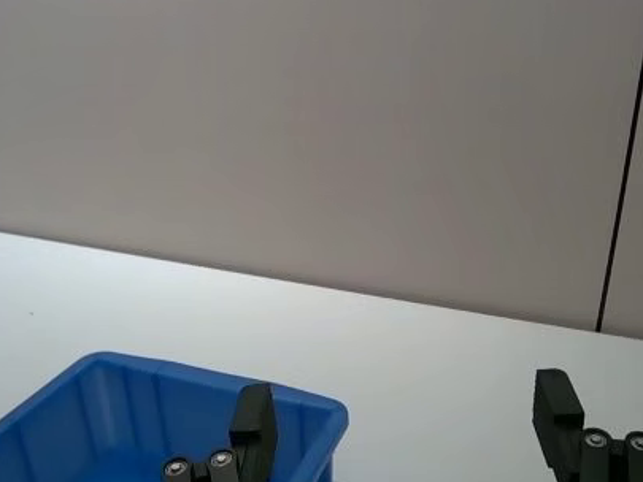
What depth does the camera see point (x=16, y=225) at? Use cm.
77.7 cm

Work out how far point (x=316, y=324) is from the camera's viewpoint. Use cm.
57.4 cm

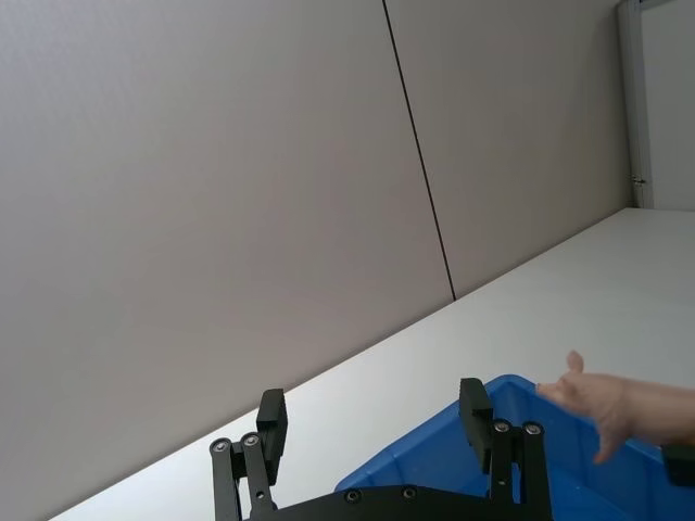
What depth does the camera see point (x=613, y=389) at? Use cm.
21.4 cm

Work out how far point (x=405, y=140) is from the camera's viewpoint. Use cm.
57.8 cm

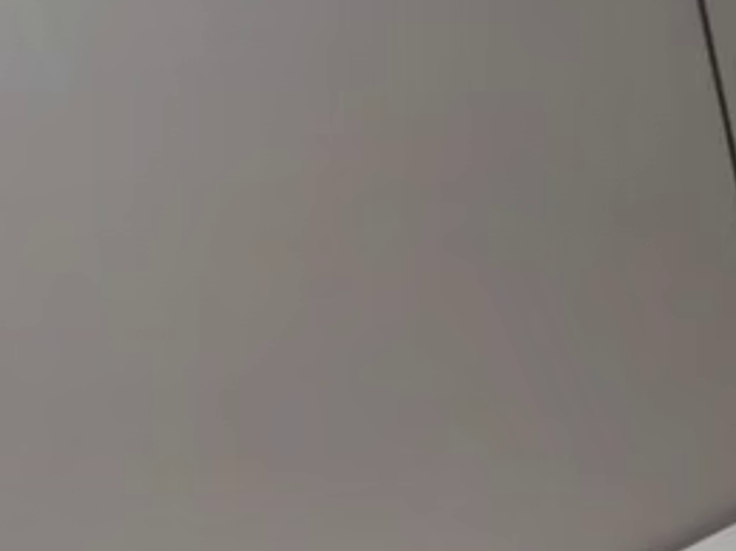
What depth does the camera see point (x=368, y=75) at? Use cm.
52.3 cm

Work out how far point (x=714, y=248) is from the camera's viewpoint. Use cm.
59.4 cm

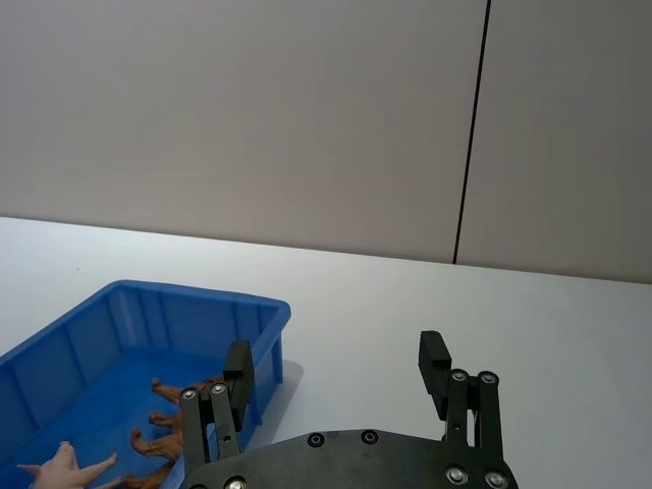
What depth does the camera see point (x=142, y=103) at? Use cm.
57.9 cm

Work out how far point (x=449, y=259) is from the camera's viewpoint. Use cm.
56.2 cm

